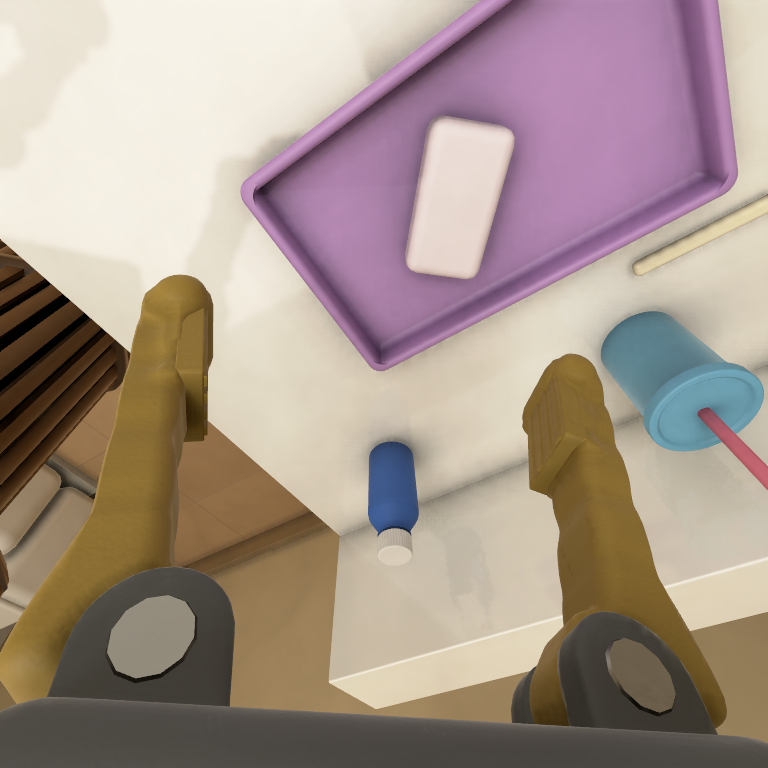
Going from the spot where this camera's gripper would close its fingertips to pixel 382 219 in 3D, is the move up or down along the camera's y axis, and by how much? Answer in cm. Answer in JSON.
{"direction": "up", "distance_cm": 10.1}

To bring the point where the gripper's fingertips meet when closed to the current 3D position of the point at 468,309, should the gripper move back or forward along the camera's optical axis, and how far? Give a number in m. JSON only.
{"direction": "forward", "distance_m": 0.181}

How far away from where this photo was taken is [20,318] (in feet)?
1.783

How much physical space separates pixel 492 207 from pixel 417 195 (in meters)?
0.046

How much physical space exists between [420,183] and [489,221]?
4.8cm

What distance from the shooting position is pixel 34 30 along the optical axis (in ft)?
0.768

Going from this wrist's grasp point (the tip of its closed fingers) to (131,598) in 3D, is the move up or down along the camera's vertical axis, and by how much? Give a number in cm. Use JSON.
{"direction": "down", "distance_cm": 3.5}

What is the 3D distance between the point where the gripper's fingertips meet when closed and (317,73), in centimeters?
20.6

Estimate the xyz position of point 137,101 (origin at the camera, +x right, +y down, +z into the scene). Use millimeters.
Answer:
(-145, -166, 254)

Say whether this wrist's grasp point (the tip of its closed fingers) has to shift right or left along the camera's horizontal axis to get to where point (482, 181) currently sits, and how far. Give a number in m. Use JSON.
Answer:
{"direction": "right", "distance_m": 0.058}

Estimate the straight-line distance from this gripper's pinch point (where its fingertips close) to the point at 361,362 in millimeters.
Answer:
229

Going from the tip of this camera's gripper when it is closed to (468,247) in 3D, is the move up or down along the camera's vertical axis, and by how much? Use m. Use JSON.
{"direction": "up", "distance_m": 0.078}

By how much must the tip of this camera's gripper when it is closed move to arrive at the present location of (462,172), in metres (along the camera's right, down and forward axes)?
(0.046, -0.113, 0.113)

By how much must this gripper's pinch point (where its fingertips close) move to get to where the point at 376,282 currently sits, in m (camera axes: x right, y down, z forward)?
(-0.005, -0.065, 0.178)

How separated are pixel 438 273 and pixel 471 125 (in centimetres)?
8.5

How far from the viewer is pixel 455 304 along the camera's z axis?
32.4 centimetres

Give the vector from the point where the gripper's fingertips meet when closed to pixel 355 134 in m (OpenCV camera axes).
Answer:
(-0.017, -0.141, 0.123)

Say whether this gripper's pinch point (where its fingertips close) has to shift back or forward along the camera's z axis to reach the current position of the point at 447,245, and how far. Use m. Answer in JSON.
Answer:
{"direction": "forward", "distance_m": 0.137}

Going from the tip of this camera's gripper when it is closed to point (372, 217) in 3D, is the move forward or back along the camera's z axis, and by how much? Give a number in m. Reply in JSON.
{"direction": "forward", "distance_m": 0.151}

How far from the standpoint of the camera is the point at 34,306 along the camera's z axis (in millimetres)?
570
